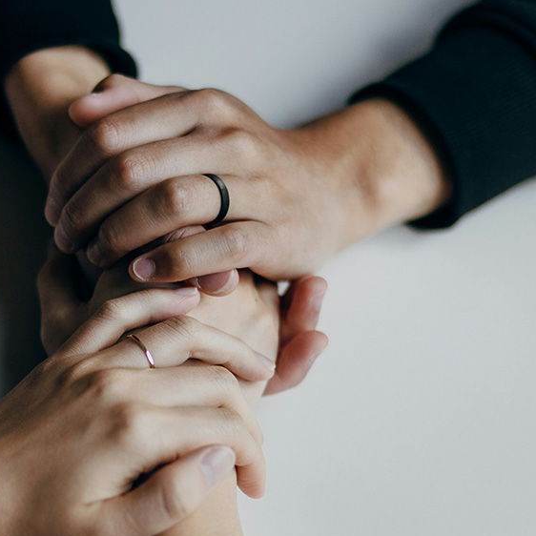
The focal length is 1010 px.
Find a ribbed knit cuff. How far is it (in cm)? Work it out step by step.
Position in the image: (481, 113)
Endpoints: (435, 45), (525, 178)
Apparent size = √((525 − 435)² + (178 − 45)²) = 161 px
Actual size ≈ 7.0 cm
Distance = focal length × actual size ÷ apparent size = 1010 × 7.0 ÷ 161 = 43.9 cm
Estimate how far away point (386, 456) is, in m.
0.37
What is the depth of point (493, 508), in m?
0.36
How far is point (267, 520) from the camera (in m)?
0.35
